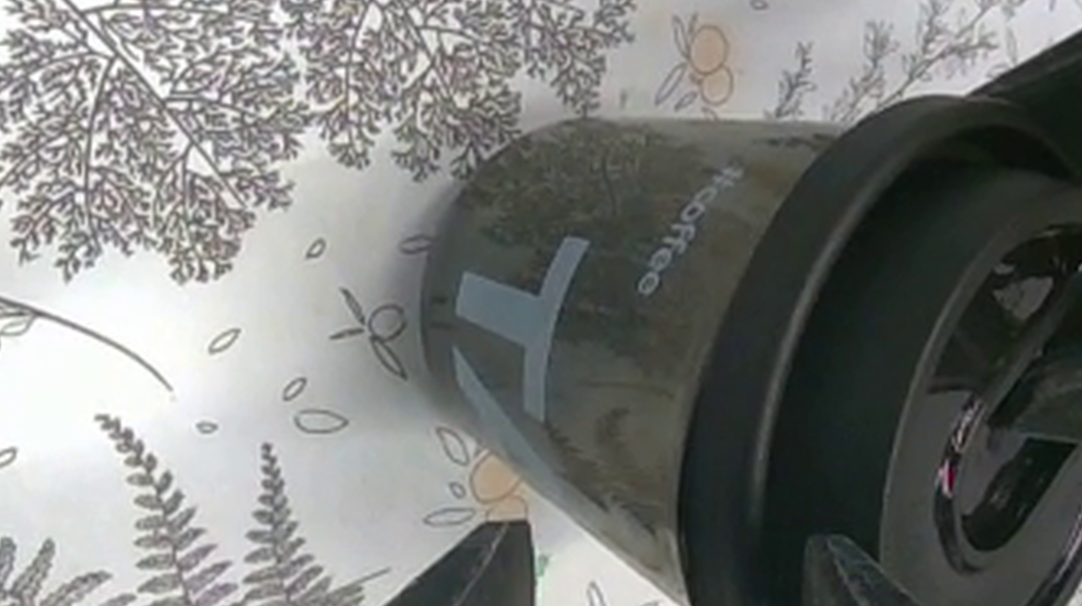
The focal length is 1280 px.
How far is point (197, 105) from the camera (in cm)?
19.5
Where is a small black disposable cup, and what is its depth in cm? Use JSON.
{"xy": [741, 343], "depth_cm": 15.2}
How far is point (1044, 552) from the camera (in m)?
0.184
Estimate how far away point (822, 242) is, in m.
0.151
